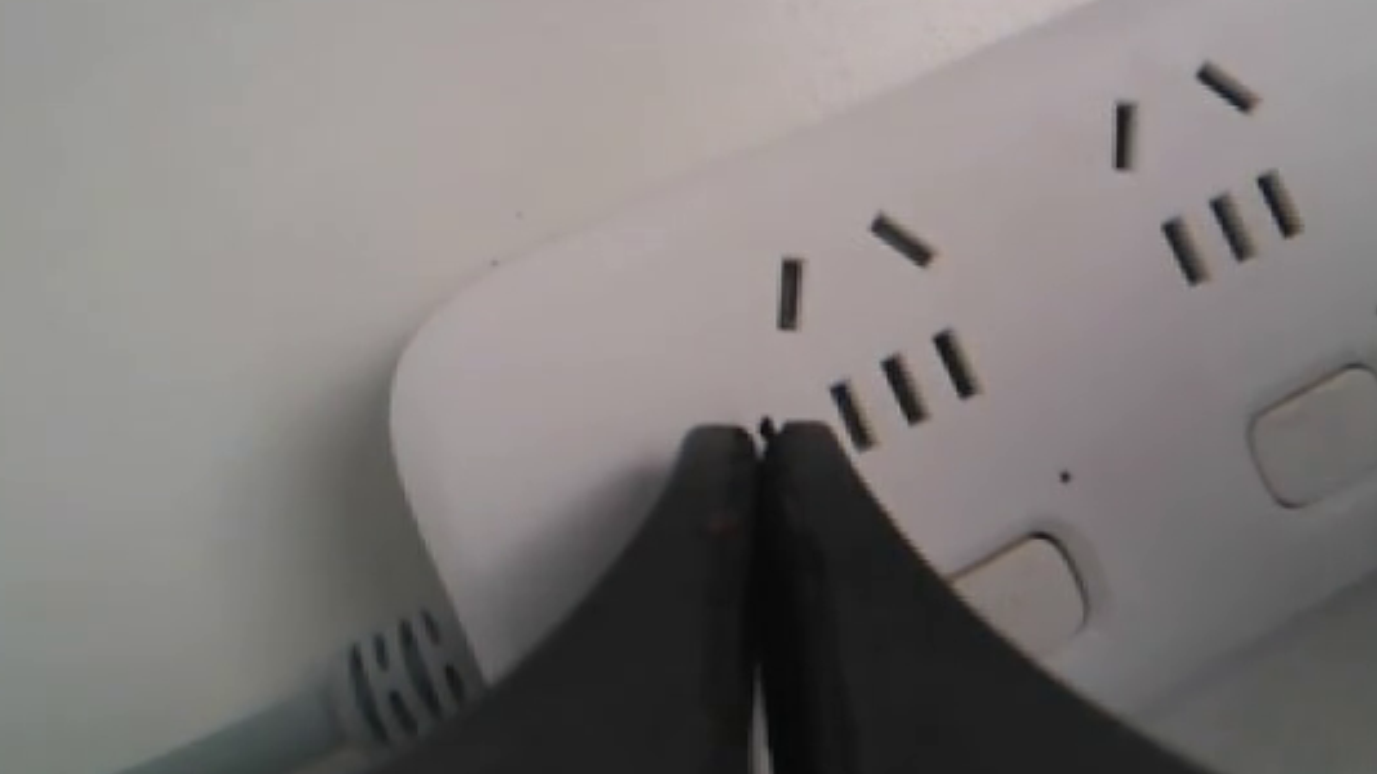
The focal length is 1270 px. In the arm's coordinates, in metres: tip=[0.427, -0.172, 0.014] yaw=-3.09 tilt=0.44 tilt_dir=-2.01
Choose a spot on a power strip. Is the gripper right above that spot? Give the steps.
Power strip: at (1164, 305)
Where the gripper would land: (690, 500)
Offset right in the picture ≈ 0.048 m
Offset up in the picture ≈ 0.025 m
Picture right, in the arm's axes = (cos(yaw), sin(yaw)) = (cos(-3.09), sin(-3.09)) = (-0.999, -0.052)
Picture up, in the arm's axes = (-sin(yaw), cos(yaw)) = (0.052, -0.999)
Move = offset right × picture right + offset up × picture up = 0.048 × (-0.999, -0.052) + 0.025 × (0.052, -0.999) = (-0.047, -0.027) m
Target = tip + move = (0.427, -0.172) + (-0.047, -0.027) = (0.380, -0.199) m
Distance to move = √((-0.047)² + (-0.027)²) = 0.054 m
Lined up (within 0.02 m)? 0.054 ≥ 0.02, so no
